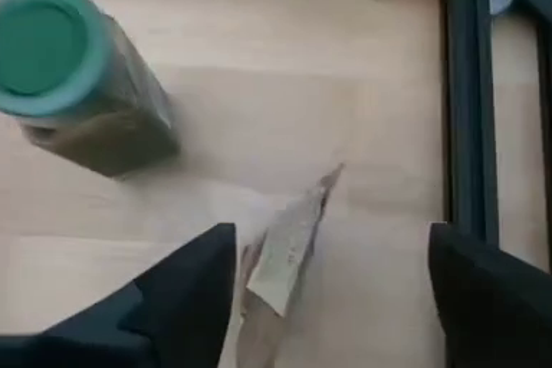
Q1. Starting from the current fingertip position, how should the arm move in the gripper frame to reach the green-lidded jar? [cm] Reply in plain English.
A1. 8.0 cm to the left, 3.2 cm up and 4.5 cm forward in the hand's frame.

